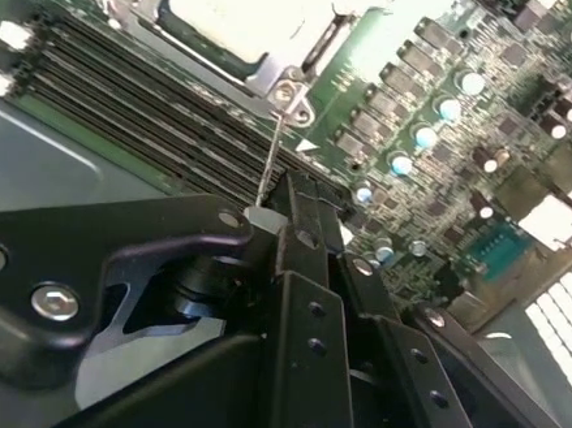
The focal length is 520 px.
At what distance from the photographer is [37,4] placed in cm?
18.1

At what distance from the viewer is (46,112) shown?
8.32 inches

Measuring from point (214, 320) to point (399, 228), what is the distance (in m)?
0.148

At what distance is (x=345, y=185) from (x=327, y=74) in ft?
0.162

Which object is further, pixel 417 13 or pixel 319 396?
pixel 417 13

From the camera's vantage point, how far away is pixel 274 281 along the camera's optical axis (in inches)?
3.95

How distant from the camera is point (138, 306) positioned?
0.337 ft

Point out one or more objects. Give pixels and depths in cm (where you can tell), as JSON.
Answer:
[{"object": "thin wire locking lever", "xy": [274, 150]}, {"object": "cpu cover", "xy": [197, 52], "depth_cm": 20.0}]

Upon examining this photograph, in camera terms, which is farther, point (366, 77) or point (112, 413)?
point (366, 77)

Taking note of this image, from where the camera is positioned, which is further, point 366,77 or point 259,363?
point 366,77

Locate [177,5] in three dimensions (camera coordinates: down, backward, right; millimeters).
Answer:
(-75, -188, -39)

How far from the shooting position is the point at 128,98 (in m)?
0.210

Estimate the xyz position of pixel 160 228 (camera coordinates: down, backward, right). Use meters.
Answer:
(0.003, -0.096, -0.023)

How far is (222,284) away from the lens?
0.358 ft

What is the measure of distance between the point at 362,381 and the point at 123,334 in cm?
4.5

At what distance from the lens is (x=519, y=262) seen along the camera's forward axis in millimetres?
233

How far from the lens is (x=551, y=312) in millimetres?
207

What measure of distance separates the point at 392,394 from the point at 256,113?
15.1 centimetres
